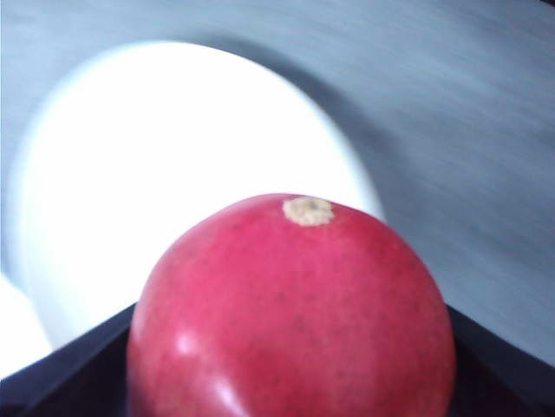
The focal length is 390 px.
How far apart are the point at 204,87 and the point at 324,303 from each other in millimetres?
155

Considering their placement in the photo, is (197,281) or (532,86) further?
(532,86)

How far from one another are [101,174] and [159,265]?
0.164 m

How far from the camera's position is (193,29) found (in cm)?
20.6

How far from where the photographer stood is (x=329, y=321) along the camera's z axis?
6.3 centimetres

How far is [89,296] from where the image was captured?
229 millimetres

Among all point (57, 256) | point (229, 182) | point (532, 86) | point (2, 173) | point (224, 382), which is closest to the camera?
point (224, 382)

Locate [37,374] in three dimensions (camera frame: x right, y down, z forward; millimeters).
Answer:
(-48, 32, 76)

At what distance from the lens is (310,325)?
0.063 metres

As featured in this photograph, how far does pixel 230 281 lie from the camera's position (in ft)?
0.222

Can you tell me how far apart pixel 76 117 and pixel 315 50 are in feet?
0.428

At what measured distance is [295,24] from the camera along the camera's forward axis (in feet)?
0.626

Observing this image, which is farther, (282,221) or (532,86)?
(532,86)

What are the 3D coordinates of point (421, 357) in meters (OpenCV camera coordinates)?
(0.023, 0.026, 0.067)

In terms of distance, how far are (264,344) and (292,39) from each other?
167mm

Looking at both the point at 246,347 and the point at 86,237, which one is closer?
the point at 246,347

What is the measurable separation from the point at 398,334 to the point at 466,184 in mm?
131

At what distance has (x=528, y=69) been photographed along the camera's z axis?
0.544 feet

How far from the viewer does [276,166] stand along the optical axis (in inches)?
7.64

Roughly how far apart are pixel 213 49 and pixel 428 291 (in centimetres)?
14.8

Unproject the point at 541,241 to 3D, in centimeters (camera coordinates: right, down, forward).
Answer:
(11.1, 1.5, 17.0)

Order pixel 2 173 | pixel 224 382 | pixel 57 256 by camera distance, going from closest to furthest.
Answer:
pixel 224 382 < pixel 57 256 < pixel 2 173

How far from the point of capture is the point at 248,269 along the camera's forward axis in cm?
6.8
